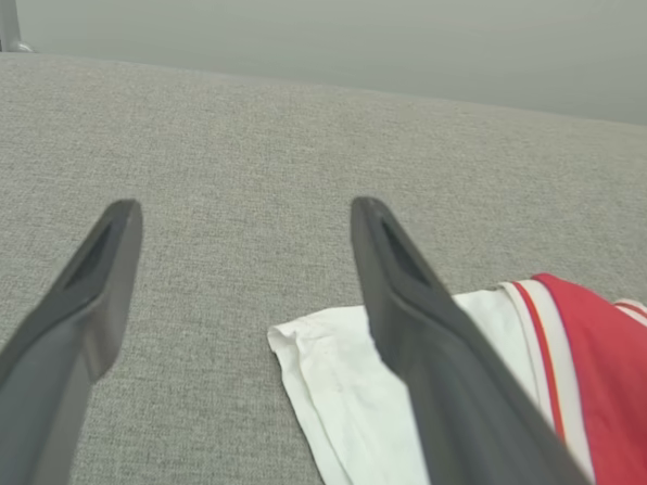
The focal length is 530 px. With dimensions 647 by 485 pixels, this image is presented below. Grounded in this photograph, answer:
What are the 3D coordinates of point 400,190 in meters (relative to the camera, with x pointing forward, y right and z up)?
(0.337, 0.046, 0.033)

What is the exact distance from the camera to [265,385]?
0.740 ft

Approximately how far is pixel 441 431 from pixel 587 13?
0.715 metres

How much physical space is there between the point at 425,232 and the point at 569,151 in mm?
180

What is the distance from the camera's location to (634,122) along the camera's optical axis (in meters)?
0.763

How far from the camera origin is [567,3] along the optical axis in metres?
0.642

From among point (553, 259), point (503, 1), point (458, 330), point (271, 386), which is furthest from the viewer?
point (503, 1)

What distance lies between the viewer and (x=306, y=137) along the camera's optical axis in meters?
0.362

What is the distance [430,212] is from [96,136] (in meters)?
0.213

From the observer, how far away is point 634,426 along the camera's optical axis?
0.243 m

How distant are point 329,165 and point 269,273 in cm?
10.5

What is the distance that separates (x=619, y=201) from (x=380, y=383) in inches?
9.38

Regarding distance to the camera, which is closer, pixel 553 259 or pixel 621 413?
pixel 621 413

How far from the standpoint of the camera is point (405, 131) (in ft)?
1.313

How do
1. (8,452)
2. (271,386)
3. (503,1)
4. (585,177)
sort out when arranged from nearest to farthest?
(8,452)
(271,386)
(585,177)
(503,1)

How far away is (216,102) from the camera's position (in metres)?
0.382

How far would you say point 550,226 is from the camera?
342 millimetres

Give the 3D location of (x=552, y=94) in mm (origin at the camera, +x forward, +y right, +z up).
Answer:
(730, 293, 194)

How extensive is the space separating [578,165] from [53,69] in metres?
0.403

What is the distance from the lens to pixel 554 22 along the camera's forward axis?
0.658 metres

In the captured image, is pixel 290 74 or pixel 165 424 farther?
pixel 290 74

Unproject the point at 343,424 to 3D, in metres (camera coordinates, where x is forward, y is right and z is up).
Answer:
(0.220, 0.007, -0.071)

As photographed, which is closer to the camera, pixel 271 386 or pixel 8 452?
pixel 8 452
